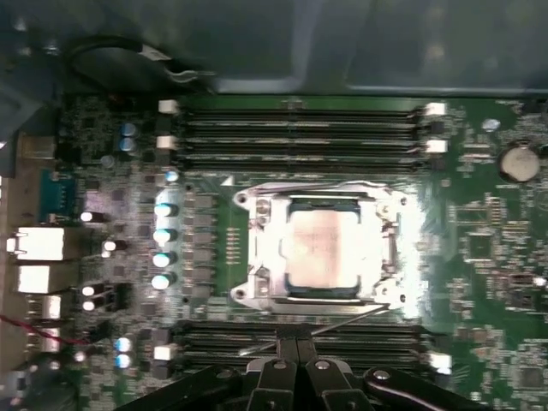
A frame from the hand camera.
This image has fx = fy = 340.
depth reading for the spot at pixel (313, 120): 8 inches
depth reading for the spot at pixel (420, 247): 8 inches
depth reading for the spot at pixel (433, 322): 8 inches
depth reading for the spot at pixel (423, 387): 4 inches
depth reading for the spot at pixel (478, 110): 8 inches
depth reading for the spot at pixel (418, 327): 8 inches
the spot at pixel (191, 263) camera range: 8 inches
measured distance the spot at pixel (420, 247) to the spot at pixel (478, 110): 4 inches
